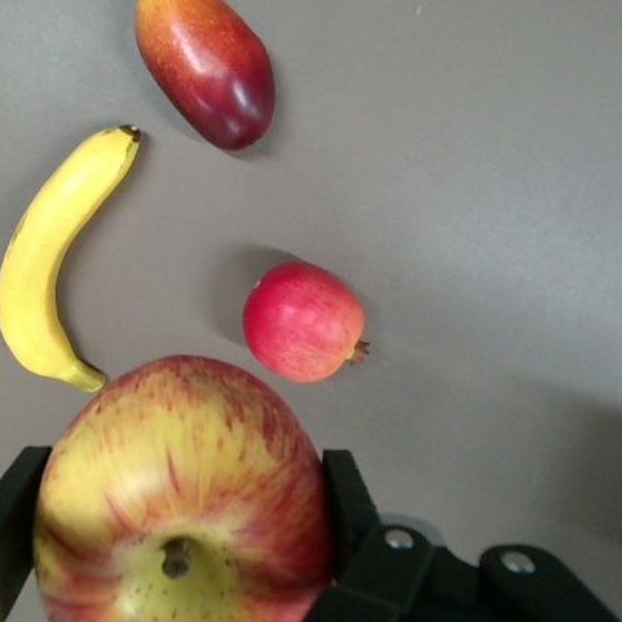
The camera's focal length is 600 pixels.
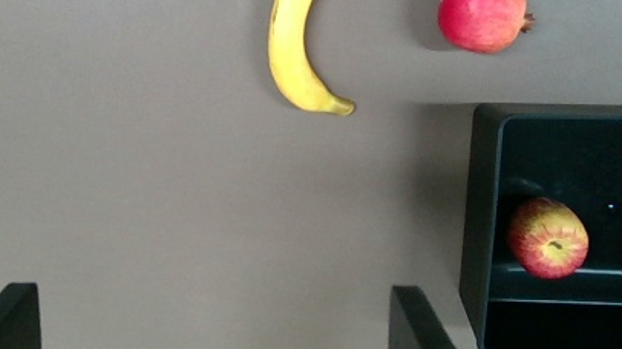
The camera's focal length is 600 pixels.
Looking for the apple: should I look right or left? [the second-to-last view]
left
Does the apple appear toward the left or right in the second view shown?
right
